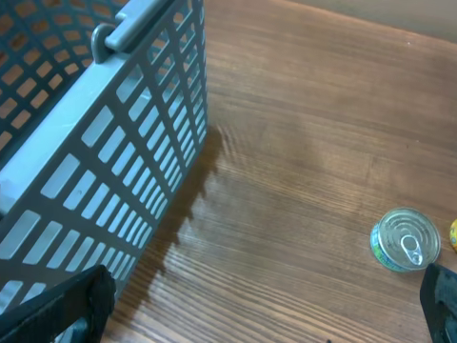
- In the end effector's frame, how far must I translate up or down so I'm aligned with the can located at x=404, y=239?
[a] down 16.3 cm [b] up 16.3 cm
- a
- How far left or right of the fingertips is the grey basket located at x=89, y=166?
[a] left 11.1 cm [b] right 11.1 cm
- a
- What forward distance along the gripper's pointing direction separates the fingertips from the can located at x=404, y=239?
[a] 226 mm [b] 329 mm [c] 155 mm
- a
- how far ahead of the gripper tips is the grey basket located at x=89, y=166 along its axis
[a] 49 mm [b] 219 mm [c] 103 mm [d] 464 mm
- c
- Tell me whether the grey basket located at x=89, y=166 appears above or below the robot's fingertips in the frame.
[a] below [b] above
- b
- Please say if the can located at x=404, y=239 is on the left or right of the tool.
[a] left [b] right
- b
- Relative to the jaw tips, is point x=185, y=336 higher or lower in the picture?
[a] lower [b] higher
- a
